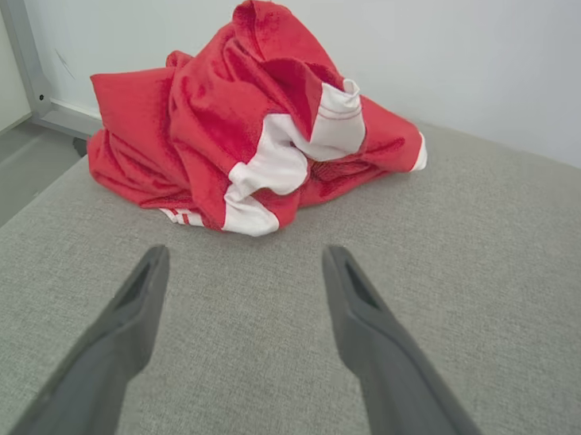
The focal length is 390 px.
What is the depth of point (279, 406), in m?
0.209
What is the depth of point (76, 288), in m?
0.249
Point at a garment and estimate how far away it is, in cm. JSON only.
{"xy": [249, 117], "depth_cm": 23.3}
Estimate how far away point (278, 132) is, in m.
0.236
